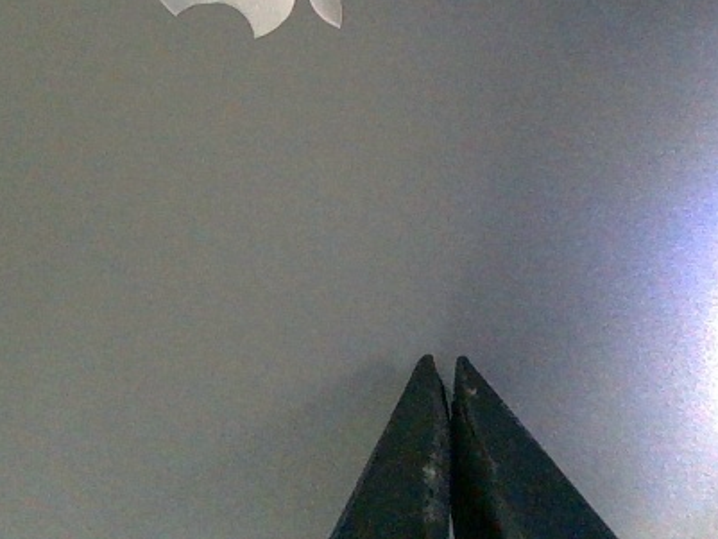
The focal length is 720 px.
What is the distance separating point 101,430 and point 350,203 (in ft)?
0.17

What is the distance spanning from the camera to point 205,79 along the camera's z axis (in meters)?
0.10

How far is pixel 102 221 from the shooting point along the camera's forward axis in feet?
0.36

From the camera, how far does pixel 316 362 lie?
10.4 cm

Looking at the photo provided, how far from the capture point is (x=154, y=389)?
109mm

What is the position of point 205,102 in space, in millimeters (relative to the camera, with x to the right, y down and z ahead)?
(-23, -25, 105)

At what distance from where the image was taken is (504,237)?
98mm

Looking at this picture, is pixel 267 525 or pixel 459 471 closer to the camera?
pixel 459 471

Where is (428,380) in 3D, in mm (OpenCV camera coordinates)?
(8, 13, 85)

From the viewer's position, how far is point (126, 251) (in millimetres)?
108

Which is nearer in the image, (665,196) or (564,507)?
(564,507)

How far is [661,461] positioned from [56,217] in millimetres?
96

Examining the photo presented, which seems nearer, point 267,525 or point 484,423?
point 484,423

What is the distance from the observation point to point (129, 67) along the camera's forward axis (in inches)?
4.20

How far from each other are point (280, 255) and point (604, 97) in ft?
0.16

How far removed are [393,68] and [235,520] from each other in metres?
0.07

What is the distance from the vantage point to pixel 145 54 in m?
0.11

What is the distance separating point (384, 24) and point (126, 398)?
0.07m

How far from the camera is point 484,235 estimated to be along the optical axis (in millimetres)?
98

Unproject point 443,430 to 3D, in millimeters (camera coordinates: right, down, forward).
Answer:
(10, 18, 81)
